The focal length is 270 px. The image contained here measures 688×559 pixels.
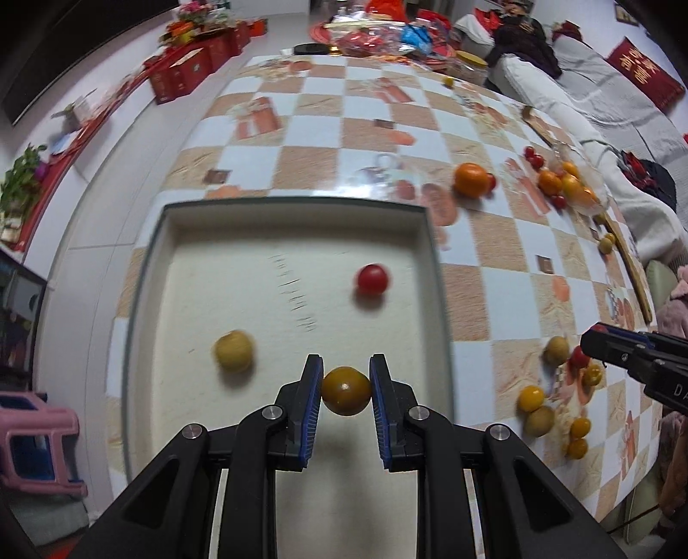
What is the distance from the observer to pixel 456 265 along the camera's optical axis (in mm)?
211

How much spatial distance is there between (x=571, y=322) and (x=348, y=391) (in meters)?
0.253

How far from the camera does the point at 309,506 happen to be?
0.133m

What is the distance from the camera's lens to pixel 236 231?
197 millimetres

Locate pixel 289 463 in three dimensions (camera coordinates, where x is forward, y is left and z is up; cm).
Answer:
(6.5, 1.7, -5.0)

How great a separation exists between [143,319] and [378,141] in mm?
283

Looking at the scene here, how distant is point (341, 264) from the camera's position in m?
0.196

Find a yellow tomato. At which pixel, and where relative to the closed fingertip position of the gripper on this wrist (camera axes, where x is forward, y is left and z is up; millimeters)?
(346, 390), offset (-24, 0, -6)

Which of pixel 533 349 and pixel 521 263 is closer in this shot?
pixel 533 349

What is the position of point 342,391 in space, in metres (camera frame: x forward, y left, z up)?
(0.107, 0.002, -0.041)

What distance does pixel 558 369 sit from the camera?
0.605ft

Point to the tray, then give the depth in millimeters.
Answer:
[432,257], 175 millimeters

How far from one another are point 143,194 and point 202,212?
1.112 metres

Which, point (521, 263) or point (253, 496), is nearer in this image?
point (253, 496)

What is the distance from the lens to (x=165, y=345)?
0.161 meters

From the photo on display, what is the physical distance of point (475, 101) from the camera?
0.338m

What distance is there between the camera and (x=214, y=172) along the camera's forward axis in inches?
8.74

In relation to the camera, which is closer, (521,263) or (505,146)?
(521,263)

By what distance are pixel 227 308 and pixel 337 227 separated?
10.4cm
